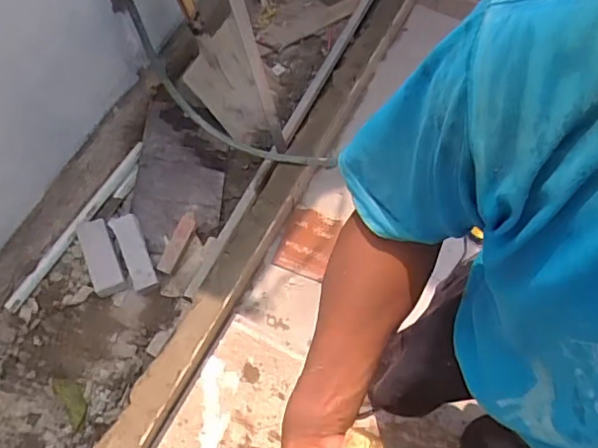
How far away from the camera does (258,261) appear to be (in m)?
1.404

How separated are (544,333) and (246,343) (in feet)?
3.504

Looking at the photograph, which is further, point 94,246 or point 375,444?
point 94,246

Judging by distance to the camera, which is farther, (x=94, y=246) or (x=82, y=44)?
(x=94, y=246)

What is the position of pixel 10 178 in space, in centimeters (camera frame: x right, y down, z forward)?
(-67.6, -10.7, 131.9)

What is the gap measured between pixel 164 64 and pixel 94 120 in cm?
22.9

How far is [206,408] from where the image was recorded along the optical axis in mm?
1282

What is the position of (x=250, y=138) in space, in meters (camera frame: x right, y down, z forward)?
(-0.140, -0.244, 1.610)

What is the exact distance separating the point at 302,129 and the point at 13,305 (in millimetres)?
840

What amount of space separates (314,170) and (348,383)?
3.257ft

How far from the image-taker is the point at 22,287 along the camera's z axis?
139.5 cm

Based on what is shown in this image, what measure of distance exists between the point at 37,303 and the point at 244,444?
2.018 ft

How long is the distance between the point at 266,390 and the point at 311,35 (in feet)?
3.587

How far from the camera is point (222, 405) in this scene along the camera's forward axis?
4.212 ft

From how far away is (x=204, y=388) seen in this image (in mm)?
1298

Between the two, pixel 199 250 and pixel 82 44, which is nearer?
pixel 82 44

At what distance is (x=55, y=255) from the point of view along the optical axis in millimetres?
1444

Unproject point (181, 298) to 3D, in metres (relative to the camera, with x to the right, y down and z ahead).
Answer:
(-0.302, 0.191, 1.444)

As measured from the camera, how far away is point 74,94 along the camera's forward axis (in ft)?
4.463

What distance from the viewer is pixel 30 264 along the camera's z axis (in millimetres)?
1409

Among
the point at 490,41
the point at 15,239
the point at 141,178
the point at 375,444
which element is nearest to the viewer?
the point at 490,41

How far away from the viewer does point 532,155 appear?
23.2 centimetres

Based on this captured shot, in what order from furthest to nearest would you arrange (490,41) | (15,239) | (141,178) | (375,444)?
(141,178) > (15,239) > (375,444) > (490,41)
